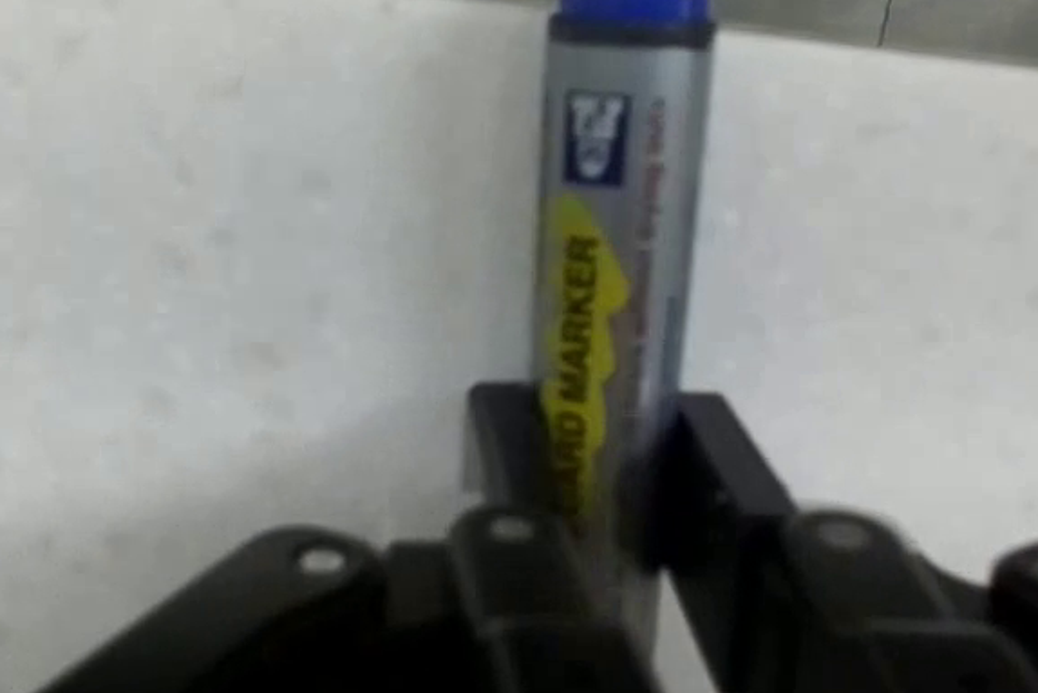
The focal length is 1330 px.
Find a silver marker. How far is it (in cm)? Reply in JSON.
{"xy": [630, 221], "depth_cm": 15.0}
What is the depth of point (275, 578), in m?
0.117
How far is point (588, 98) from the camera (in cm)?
14.8
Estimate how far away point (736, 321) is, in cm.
17.3
